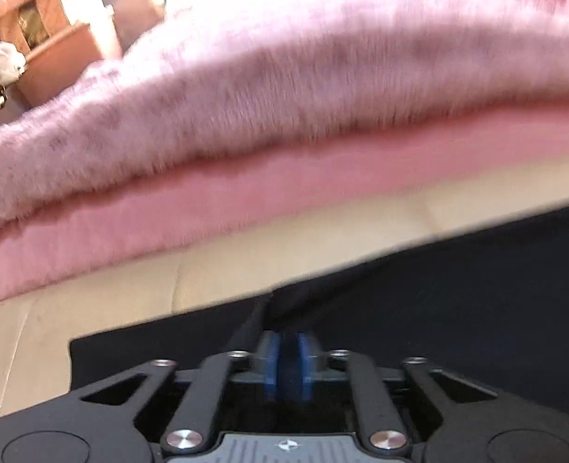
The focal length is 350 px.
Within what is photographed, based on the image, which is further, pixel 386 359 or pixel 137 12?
pixel 137 12

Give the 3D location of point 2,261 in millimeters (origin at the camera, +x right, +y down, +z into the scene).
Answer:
(-376, 32, 345)

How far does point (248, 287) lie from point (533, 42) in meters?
0.417

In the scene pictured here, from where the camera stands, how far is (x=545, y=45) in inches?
10.95

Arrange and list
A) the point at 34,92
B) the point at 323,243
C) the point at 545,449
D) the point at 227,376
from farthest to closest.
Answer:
the point at 34,92, the point at 323,243, the point at 227,376, the point at 545,449

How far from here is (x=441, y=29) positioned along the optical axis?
27.8 centimetres

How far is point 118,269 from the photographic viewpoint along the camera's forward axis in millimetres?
318

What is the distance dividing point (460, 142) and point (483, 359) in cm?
22.3

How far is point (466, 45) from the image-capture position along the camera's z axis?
0.282 meters

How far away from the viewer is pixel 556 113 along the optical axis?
0.297 meters

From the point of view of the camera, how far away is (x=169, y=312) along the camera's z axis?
26.1 cm

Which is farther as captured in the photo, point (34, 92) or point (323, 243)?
point (34, 92)

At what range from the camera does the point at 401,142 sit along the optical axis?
11.62 inches

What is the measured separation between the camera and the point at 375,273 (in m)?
0.196

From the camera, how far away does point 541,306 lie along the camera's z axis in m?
0.149

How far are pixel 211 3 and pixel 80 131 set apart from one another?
54.69 inches

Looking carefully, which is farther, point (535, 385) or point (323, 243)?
point (323, 243)

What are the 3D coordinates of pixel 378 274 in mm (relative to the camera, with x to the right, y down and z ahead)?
(55, 25, 194)

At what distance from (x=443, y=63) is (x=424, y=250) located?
20.6cm

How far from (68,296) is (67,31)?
1532 millimetres

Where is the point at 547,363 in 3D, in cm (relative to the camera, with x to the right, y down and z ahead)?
(13.2, 6.3, 12.6)

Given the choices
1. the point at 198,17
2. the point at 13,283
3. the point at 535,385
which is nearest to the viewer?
the point at 535,385

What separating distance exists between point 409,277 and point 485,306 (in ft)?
0.156
